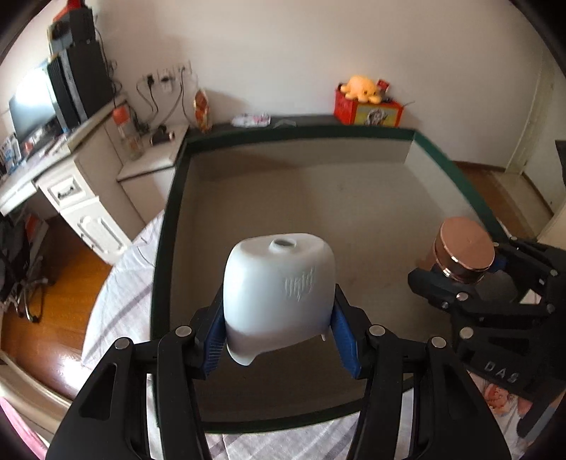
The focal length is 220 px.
the open box at pixel x=354, y=212 z-depth ... 20.0 centimetres.
farther one between the spot at x=350, y=125 and the spot at x=270, y=317 ... The spot at x=350, y=125.
less depth (the spot at x=305, y=346 vs the spot at x=303, y=201) ... The spot at x=305, y=346.
